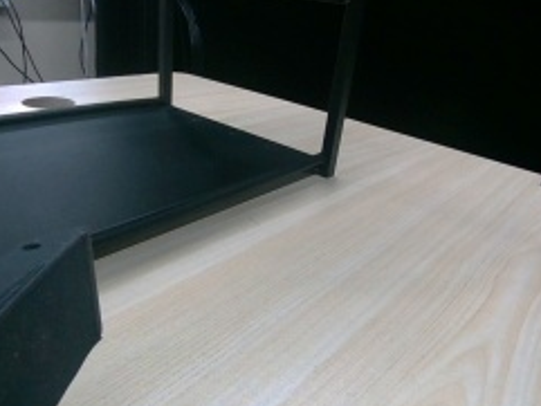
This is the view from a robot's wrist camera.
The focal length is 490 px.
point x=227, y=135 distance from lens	0.437 m.
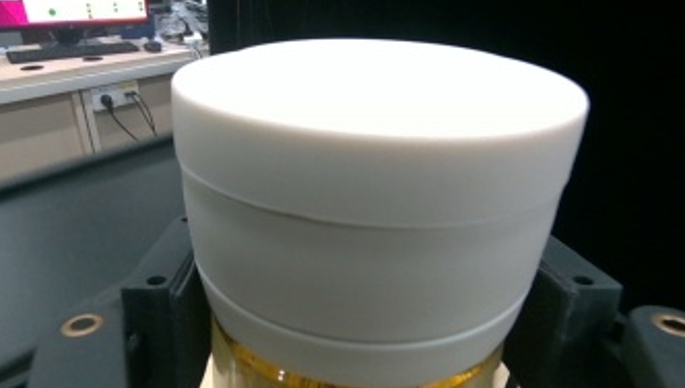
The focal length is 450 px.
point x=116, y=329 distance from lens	0.063 m.
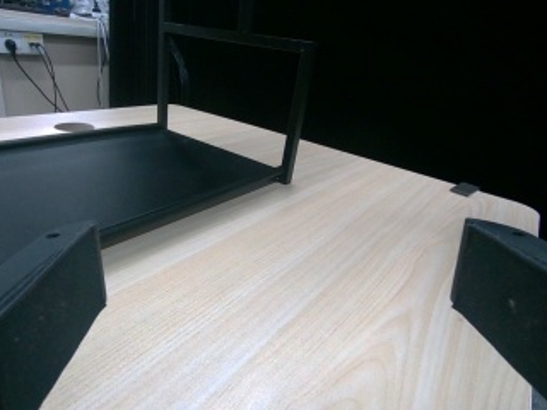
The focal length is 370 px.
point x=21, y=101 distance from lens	1.414 m.
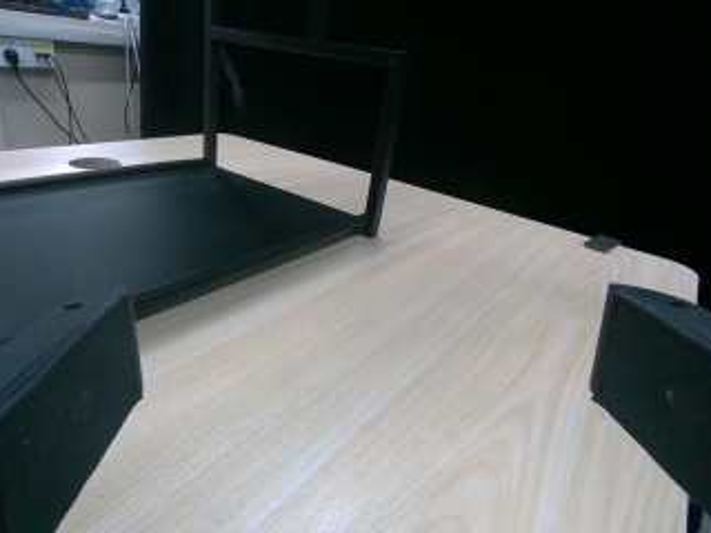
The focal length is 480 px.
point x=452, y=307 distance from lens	0.309 m.
